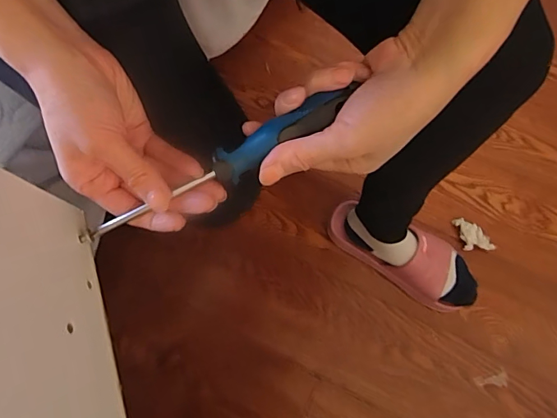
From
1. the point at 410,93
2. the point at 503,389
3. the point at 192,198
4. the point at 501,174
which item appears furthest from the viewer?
the point at 501,174

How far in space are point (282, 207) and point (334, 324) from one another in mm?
206

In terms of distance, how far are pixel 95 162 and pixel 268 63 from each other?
618 millimetres

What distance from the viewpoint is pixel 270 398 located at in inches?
27.06

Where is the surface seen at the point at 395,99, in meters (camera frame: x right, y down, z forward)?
(0.066, -0.062, 0.239)

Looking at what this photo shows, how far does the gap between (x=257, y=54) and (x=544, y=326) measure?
688 millimetres

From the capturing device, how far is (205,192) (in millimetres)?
288

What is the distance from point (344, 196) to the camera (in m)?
0.737

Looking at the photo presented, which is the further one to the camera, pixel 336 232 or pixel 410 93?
pixel 336 232

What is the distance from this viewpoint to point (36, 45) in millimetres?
255

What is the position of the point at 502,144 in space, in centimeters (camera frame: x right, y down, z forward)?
(39.5, -11.4, 73.9)

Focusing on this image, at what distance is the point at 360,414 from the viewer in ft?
2.192

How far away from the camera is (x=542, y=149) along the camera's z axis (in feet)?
2.432

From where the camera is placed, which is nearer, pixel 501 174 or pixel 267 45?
pixel 501 174

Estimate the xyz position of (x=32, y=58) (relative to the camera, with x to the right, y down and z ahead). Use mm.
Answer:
(-143, -89, 256)

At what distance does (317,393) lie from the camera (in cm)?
68.2

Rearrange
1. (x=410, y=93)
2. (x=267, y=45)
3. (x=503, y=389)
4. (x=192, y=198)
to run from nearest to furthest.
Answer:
(x=410, y=93), (x=192, y=198), (x=503, y=389), (x=267, y=45)

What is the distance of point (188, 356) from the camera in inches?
27.18

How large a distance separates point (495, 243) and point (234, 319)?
0.441 meters

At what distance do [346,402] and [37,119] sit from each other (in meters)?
0.562

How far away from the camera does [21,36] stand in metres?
0.252

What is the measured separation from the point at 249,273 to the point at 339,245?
153mm

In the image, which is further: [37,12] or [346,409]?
[346,409]
